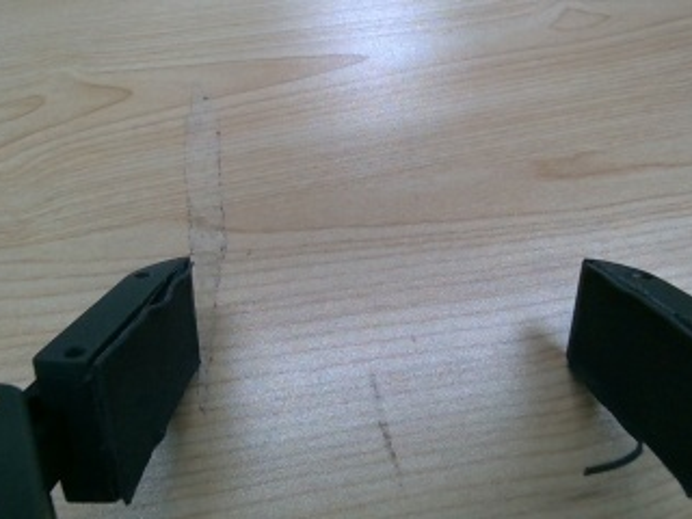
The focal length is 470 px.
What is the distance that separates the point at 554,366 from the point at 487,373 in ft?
0.048

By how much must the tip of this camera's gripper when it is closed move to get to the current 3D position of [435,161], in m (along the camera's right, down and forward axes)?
(0.016, -0.034, 0.013)

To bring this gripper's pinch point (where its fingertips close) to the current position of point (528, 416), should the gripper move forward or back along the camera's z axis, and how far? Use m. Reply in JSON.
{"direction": "back", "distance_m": 0.018}

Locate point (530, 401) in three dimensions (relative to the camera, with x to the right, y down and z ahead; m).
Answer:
(0.038, 0.029, 0.097)

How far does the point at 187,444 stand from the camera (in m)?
0.093

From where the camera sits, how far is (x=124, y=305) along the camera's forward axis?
7.1 cm

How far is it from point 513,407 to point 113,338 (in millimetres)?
76

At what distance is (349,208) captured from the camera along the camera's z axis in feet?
0.390

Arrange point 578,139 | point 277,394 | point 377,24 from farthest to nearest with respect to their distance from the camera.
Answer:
point 377,24 → point 578,139 → point 277,394

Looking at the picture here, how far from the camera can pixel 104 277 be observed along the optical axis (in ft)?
0.361

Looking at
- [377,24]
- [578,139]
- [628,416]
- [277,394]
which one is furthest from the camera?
[377,24]

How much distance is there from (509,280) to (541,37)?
0.090m

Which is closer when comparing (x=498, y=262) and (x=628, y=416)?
(x=628, y=416)

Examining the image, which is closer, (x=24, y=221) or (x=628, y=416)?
(x=628, y=416)

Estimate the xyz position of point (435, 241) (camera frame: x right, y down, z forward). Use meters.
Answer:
(0.022, -0.004, 0.115)

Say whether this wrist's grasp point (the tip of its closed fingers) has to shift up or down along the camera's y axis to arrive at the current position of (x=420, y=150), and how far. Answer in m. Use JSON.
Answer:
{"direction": "up", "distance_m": 0.037}

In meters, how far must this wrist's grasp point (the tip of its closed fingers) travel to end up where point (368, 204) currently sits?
0.023

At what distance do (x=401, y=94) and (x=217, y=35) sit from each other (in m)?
0.064

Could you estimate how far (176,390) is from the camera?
0.079 m

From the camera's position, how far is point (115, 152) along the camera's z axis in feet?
0.418

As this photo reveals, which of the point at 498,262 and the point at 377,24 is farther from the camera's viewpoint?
the point at 377,24

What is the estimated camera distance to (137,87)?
13.9 centimetres

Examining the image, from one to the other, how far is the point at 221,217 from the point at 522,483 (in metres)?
0.089

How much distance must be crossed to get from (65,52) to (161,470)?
0.429 ft

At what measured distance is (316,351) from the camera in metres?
0.101

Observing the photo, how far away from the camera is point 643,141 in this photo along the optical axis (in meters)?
0.130

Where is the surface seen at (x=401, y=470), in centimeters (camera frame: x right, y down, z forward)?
(1.1, 4.1, 9.1)
